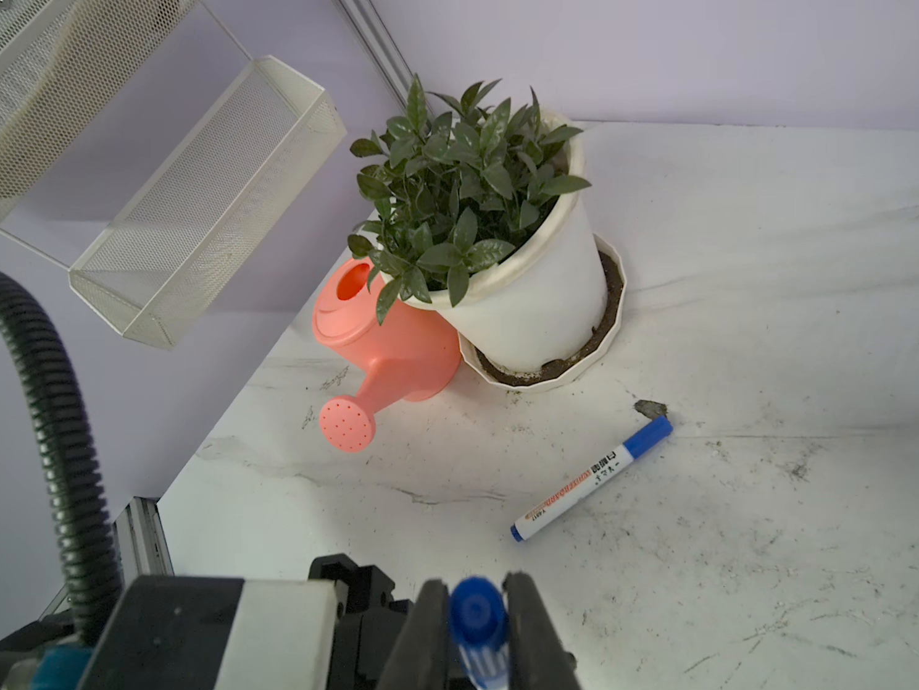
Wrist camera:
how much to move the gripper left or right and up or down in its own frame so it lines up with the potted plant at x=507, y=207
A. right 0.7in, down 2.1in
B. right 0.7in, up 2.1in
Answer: B
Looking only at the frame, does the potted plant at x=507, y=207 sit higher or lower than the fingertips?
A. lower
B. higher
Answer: B
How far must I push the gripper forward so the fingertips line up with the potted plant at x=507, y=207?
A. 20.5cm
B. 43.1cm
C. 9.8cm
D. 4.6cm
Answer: A
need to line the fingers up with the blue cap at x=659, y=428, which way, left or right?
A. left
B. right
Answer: B
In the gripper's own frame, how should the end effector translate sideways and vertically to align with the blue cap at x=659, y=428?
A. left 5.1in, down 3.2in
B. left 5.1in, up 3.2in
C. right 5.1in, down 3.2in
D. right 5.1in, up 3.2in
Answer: C
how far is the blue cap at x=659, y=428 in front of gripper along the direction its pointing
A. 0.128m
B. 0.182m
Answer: B
